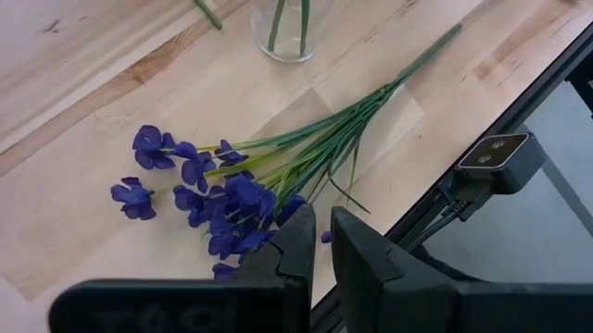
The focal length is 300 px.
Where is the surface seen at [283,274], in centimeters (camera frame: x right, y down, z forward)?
(-0.3, 2.1, 6.0)

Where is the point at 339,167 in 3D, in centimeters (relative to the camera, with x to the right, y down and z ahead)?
(3.3, -0.1, 24.5)

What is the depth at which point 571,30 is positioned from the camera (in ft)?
1.041

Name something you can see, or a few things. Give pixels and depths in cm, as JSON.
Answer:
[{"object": "purple spray", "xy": [232, 189], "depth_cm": 17.4}]

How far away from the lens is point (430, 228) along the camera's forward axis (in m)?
0.239

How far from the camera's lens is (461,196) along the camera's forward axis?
242 mm

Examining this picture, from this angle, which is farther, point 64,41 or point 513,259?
point 513,259

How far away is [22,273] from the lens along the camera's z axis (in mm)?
193

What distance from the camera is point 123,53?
21.5cm

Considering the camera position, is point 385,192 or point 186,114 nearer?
point 186,114

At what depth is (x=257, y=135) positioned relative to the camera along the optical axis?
0.765ft

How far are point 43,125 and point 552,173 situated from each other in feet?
5.779

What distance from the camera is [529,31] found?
0.304 meters

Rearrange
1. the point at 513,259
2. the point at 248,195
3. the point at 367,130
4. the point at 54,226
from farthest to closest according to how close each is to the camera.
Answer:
the point at 513,259 > the point at 367,130 > the point at 54,226 > the point at 248,195

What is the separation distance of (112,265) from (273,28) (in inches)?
8.42

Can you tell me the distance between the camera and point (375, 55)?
0.261 m

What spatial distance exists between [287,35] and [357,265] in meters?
0.216

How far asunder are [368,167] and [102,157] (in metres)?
0.201
